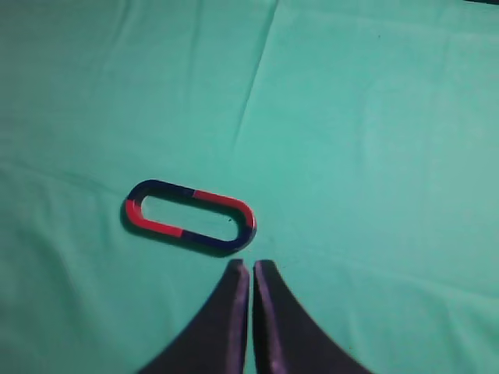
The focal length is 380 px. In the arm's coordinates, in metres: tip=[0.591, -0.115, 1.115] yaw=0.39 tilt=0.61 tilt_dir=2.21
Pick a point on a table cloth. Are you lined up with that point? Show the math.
Table cloth: pixel (260, 70)
Spot straight below the gripper: (290, 239)
Offset right in the picture ~ -0.037 m
Offset up in the picture ~ 0.225 m
Picture right, in the arm's axes = (cos(yaw), sin(yaw)) = (cos(0.39), sin(0.39)) = (0.925, 0.380)
Picture up, in the arm's axes = (-sin(yaw), cos(yaw)) = (-0.380, 0.925)
Move = offset right * picture right + offset up * picture up = -0.037 * (0.925, 0.380) + 0.225 * (-0.380, 0.925) = (-0.120, 0.194) m
New position = tip + move = (0.591, -0.115) + (-0.120, 0.194) = (0.471, 0.079) m
Length of the move = sqrt((-0.120)**2 + 0.194**2) = 0.228 m
Lined up (within 0.02 m)? 0.228 >= 0.02, so no
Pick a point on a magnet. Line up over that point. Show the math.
Magnet: pixel (208, 241)
Spot straight below the gripper: (290, 239)
Offset right in the picture ~ -0.095 m
Offset up in the picture ~ -0.002 m
Picture right, in the arm's axes = (cos(yaw), sin(yaw)) = (cos(0.39), sin(0.39)) = (0.925, 0.380)
Picture up, in the arm's axes = (-sin(yaw), cos(yaw)) = (-0.380, 0.925)
Move = offset right * picture right + offset up * picture up = -0.095 * (0.925, 0.380) + (-0.002) * (-0.380, 0.925) = (-0.087, -0.038) m
New position = tip + move = (0.591, -0.115) + (-0.087, -0.038) = (0.504, -0.153) m
Length of the move = sqrt((-0.087)**2 + (-0.038)**2) = 0.095 m
Already lined up (within 0.02 m)? 0.095 >= 0.02, so no
